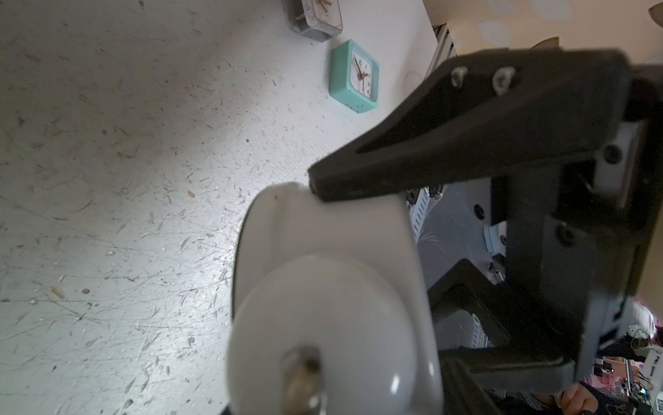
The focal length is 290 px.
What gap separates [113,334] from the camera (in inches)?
8.00

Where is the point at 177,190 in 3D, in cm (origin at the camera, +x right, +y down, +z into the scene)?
(-11.5, -1.2, 23.3)

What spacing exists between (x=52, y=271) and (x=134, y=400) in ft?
0.310

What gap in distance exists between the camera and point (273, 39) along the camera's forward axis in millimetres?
298

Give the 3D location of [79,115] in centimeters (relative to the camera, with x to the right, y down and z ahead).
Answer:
(-15.4, -5.3, 19.7)

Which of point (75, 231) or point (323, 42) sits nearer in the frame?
point (75, 231)

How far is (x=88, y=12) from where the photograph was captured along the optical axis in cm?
20.2

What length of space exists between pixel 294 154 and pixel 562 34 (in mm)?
607

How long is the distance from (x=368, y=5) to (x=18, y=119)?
1.295 ft

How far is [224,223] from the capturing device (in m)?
0.256

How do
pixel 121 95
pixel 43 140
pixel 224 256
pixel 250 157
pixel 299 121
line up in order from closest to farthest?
1. pixel 43 140
2. pixel 121 95
3. pixel 224 256
4. pixel 250 157
5. pixel 299 121

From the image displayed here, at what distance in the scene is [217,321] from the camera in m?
0.249

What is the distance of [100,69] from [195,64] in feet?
0.204

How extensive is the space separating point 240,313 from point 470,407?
5.9cm

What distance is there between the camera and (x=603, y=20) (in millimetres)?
491

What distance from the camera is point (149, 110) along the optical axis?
0.731 ft

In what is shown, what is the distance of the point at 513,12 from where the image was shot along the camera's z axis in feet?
1.801

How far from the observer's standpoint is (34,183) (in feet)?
0.599

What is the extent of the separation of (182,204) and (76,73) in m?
0.095

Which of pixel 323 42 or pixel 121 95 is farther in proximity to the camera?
pixel 323 42

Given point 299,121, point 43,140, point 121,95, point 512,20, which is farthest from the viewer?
point 512,20

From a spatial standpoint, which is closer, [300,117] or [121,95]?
[121,95]

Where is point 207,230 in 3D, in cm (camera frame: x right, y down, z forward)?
(-9.9, 1.8, 24.7)
